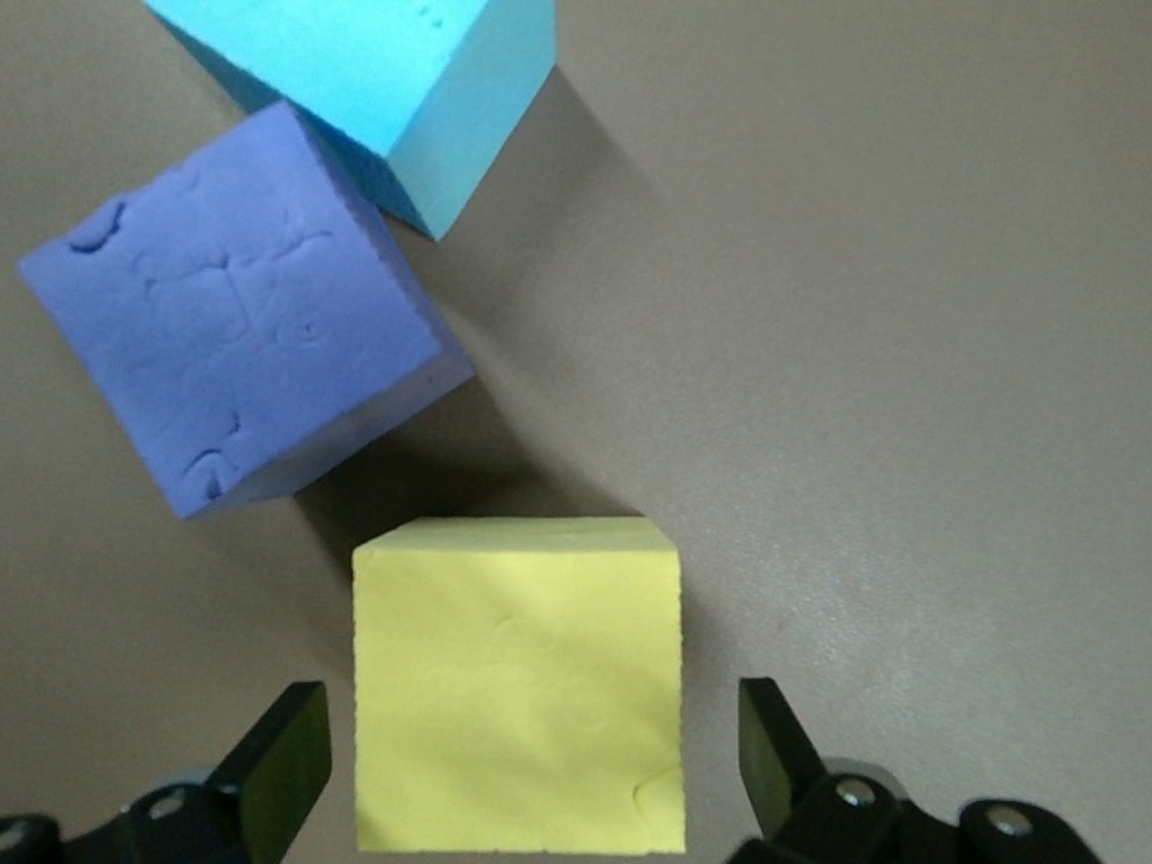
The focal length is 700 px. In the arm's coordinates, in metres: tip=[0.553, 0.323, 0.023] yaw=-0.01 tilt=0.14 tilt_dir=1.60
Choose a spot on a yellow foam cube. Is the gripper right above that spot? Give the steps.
Yellow foam cube: at (519, 684)
Going straight down, the gripper lands at: (534, 688)
Error right in the picture ≈ 0.000 m
Error up in the picture ≈ 0.015 m
Picture right, in the arm's axes = (cos(yaw), sin(yaw)) = (cos(-0.01), sin(-0.01)) = (1.000, -0.010)
Picture up, in the arm's axes = (-sin(yaw), cos(yaw)) = (0.010, 1.000)
Move = error right × picture right + error up × picture up = 0.000 × (1.000, -0.010) + 0.015 × (0.010, 1.000) = (0.000, 0.015) m
Target = tip + move = (0.553, 0.323) + (0.000, 0.015) = (0.553, 0.338) m
Distance to move = √(0.000² + 0.015²) = 0.015 m
Lined up (within 0.02 m)? 0.015 < 0.02, so yes
